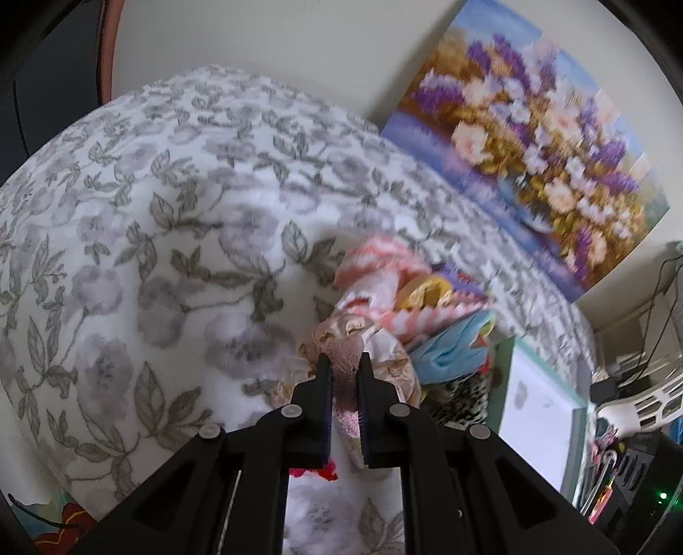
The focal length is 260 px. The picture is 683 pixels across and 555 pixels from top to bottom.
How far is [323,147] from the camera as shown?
13.98 inches

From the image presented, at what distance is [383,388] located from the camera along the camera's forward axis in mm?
94

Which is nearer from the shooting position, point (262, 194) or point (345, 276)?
point (345, 276)

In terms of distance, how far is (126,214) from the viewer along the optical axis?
0.651 ft

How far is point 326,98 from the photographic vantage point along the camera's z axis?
45.8cm

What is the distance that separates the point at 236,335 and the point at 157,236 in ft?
0.42

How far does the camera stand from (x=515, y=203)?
41.0cm

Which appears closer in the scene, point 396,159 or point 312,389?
point 312,389

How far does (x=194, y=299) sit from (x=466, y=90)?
0.51 m

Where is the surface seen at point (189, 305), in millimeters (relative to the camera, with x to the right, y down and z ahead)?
(-125, 10, 191)

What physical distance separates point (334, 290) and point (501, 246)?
14.17 inches

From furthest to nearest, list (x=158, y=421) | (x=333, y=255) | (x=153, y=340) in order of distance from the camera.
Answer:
(x=333, y=255)
(x=153, y=340)
(x=158, y=421)

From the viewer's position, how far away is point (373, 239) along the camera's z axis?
0.656ft

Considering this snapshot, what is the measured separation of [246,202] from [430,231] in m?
0.24

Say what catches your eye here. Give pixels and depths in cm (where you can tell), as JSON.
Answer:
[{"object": "pink floral scrunchie", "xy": [363, 346]}, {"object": "floral bedspread", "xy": [171, 256], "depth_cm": 20.2}, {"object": "blue face mask", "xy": [453, 350], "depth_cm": 15.9}]

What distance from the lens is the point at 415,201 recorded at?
369 mm

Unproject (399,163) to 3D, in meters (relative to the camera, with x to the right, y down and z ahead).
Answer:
(0.102, -0.226, 0.408)

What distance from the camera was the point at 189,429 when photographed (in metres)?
0.15
